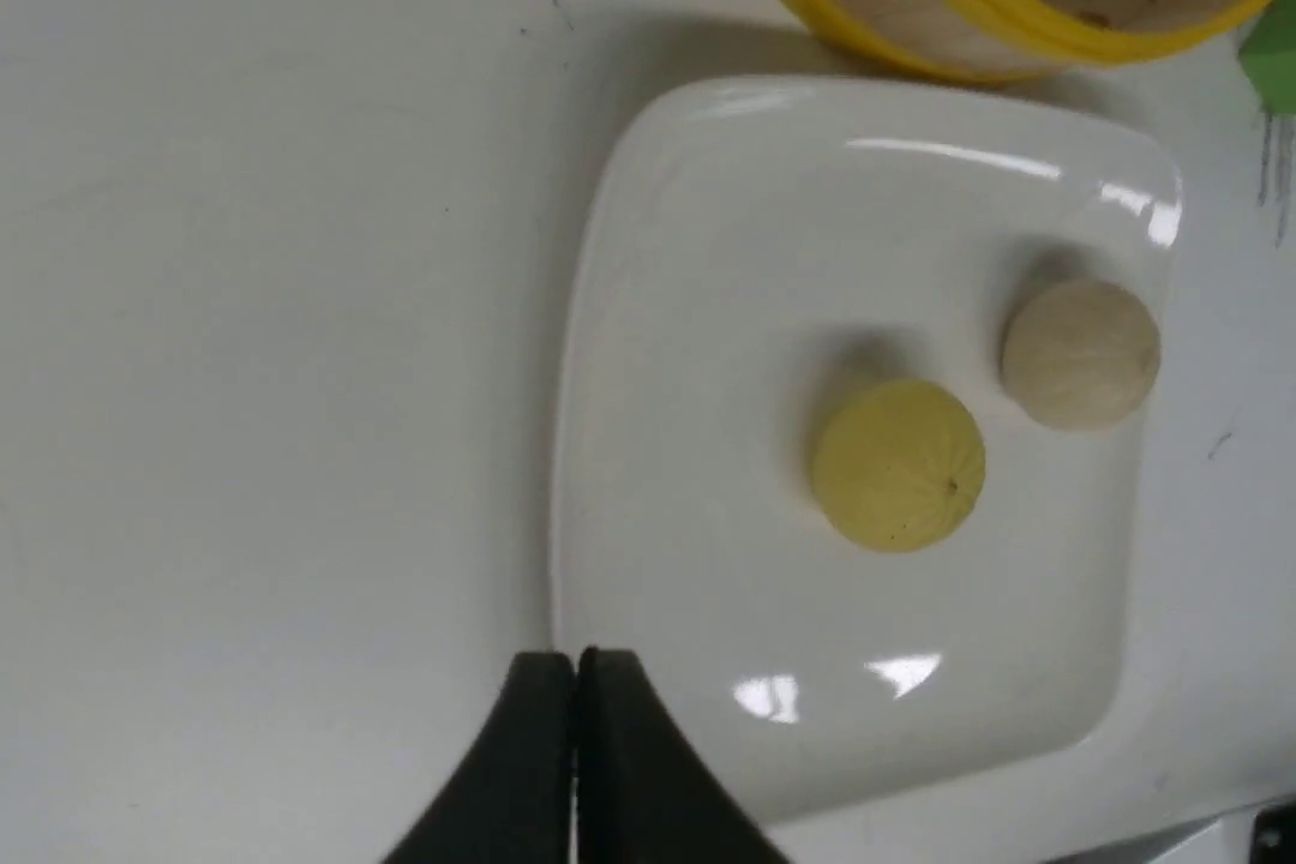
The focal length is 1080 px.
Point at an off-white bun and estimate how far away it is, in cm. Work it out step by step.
Pixel: (1085, 343)
Opposite edges: (1081, 280), (1081, 429)
Size in pixels = 429 - 280 = 149 px
Actual size ≈ 4.9 cm
Distance = focal length · actual size / size in pixels = 1080 · 4.9 / 149 = 35.5 cm
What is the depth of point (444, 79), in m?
0.28
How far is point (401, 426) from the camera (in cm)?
28.9
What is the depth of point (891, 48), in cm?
31.9
